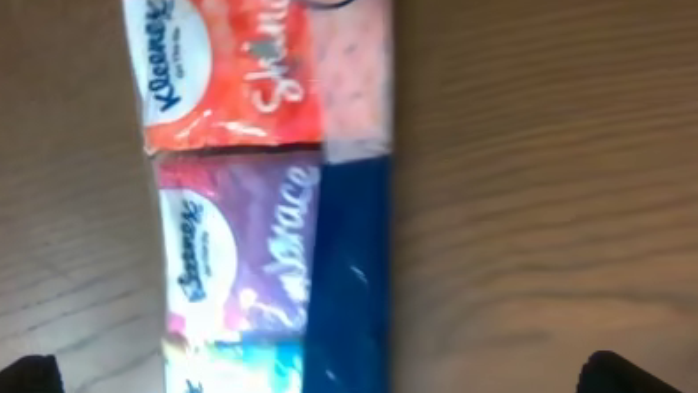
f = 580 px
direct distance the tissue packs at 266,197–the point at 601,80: 137 mm
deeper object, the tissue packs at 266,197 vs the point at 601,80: the point at 601,80
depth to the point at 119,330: 224 mm
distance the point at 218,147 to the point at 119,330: 113 mm
